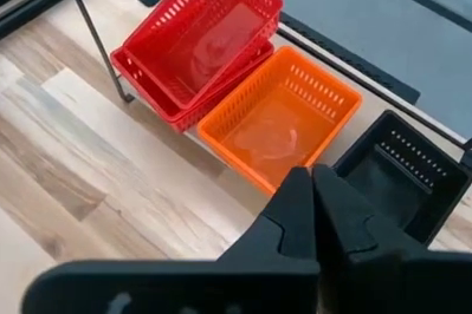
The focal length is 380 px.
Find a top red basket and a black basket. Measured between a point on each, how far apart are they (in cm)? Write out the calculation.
Top red basket: at (205, 31), depth ≈ 51.4 cm
Black basket: at (409, 180), depth ≈ 44.1 cm
Difference across the image ≈ 31.1 cm
Depth difference = 51.4 - 44.1 = 7.3 cm
Total distance = √(difference across the image² + depth difference²) = √(31.1² + 7.3²) = 31.9 cm
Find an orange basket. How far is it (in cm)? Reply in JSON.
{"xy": [270, 128], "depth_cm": 46.4}
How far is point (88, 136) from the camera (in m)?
0.489
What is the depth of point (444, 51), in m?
1.833
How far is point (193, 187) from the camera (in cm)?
47.1
